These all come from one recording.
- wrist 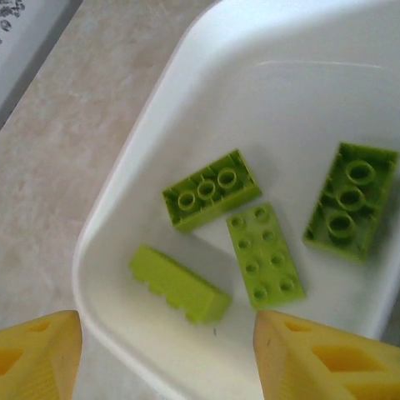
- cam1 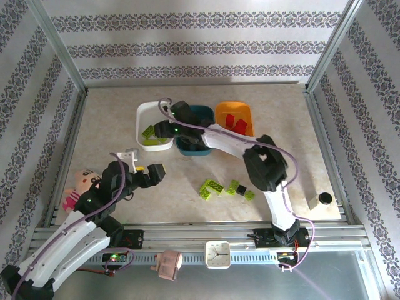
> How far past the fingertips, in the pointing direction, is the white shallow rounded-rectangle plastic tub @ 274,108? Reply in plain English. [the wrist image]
184 millimetres forward.
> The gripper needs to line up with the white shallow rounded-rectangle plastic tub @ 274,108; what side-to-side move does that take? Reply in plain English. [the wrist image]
My estimate is 82 millimetres to the right.
